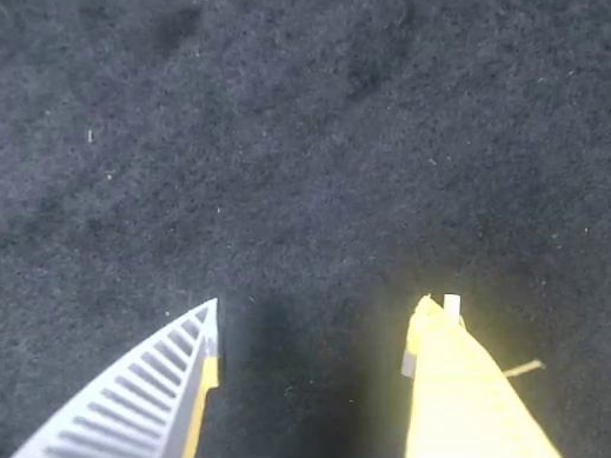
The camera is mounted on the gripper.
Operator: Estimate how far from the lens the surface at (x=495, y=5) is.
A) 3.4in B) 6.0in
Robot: B)
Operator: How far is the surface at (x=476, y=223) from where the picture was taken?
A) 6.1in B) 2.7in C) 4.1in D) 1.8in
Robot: A)
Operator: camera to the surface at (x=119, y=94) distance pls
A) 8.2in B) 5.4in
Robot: B)
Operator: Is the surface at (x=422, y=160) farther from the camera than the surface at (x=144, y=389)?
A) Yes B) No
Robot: A)
